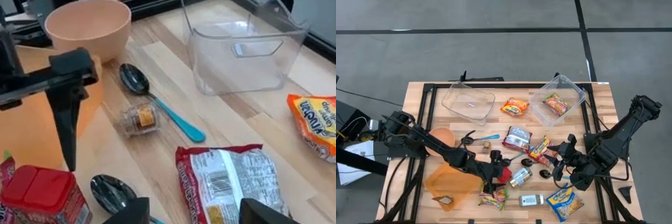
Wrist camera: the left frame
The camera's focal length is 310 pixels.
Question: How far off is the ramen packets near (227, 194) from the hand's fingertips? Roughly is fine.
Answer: Roughly 23 cm.

